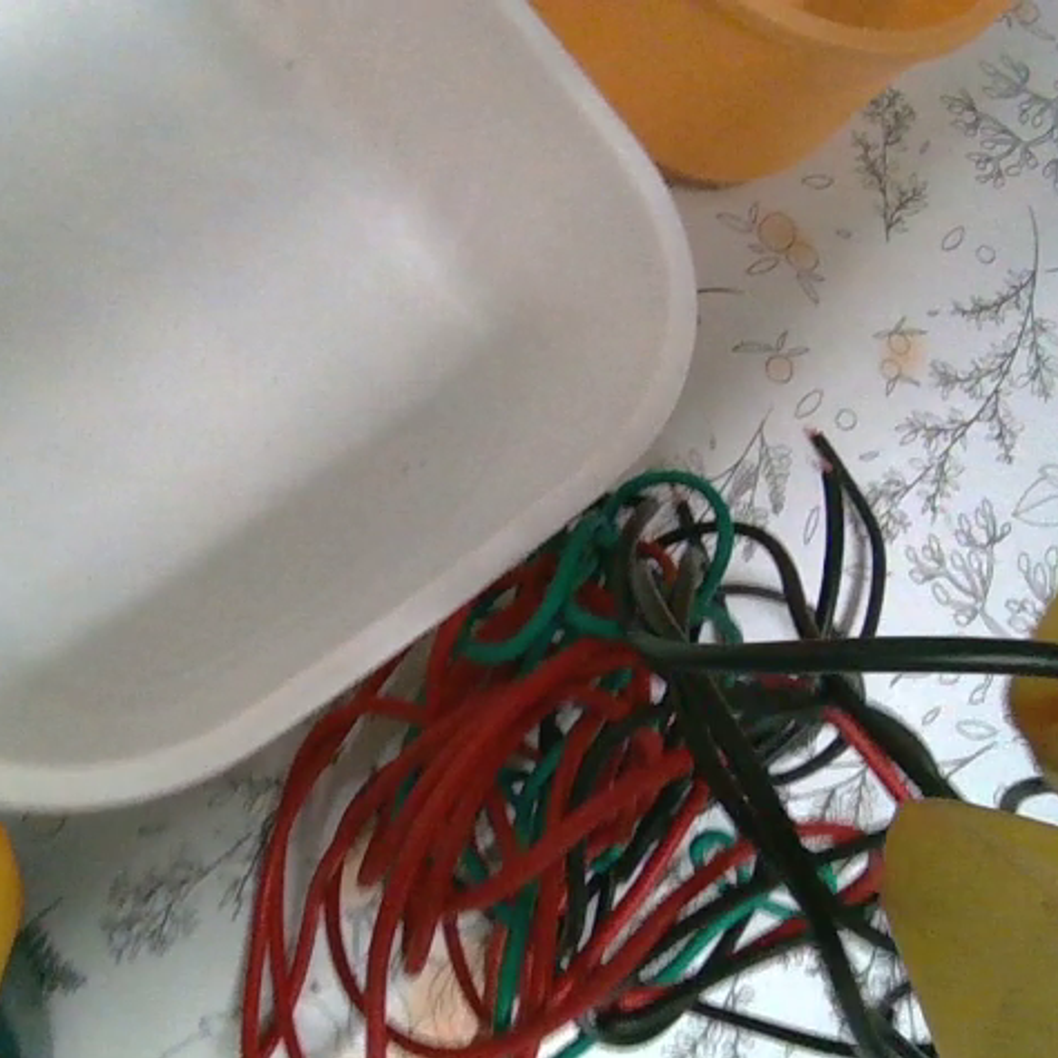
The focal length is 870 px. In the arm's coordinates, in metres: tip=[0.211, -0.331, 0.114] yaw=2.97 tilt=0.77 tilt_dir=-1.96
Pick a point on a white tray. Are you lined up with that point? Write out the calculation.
White tray: pixel (166, 344)
Where the gripper would land if it went straight down: (387, 840)
Error right in the picture ≈ -0.045 m
Error up in the picture ≈ 0.108 m
Picture right, in the arm's axes = (cos(yaw), sin(yaw)) = (cos(2.97), sin(2.97)) = (-0.985, 0.171)
Picture up, in the arm's axes = (-sin(yaw), cos(yaw)) = (-0.171, -0.985)
Move = error right × picture right + error up × picture up = -0.045 × (-0.985, 0.171) + 0.108 × (-0.171, -0.985) = (0.026, -0.114) m
Goal = tip + move = (0.211, -0.331) + (0.026, -0.114) = (0.237, -0.445) m
Distance to move = √(0.026² + (-0.114)²) = 0.117 m
Lined up (within 0.02 m)? 0.117 ≥ 0.02, so no
